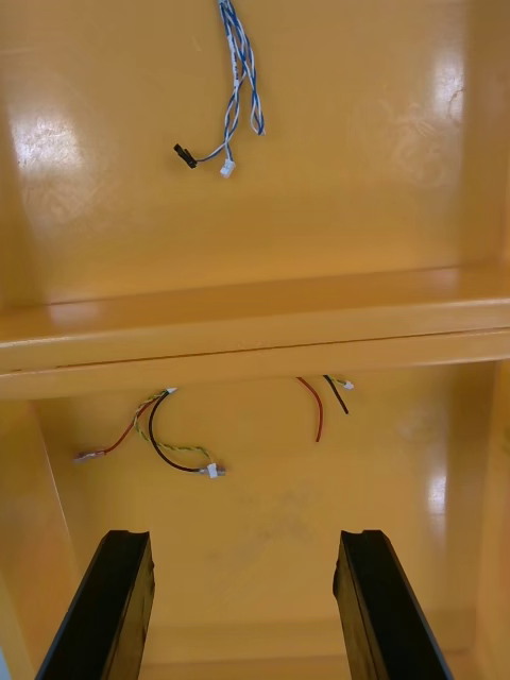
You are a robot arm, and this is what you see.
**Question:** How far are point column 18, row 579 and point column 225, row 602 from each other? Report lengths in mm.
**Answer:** Around 154 mm.

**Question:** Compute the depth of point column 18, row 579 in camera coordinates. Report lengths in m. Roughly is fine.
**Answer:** Around 0.25 m.

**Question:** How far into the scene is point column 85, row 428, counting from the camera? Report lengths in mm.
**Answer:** Around 279 mm.

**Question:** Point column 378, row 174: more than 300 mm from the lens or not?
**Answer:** No.

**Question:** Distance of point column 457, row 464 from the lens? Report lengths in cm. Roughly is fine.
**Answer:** Around 28 cm.

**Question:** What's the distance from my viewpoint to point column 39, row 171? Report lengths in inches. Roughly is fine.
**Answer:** Around 9 in.

